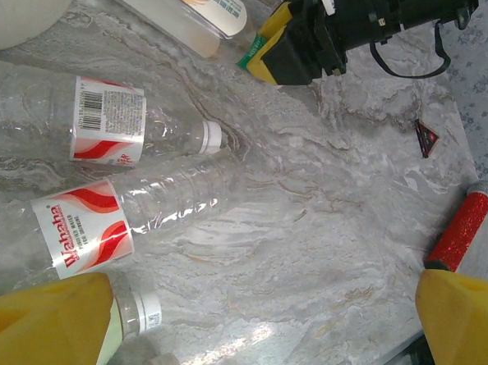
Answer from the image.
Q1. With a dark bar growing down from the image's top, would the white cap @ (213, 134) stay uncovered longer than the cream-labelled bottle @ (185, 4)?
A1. yes

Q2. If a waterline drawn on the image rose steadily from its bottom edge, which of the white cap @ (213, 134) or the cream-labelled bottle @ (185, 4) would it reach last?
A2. the cream-labelled bottle

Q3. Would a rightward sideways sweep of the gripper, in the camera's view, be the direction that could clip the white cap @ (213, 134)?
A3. no

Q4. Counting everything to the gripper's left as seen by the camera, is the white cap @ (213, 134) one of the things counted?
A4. yes

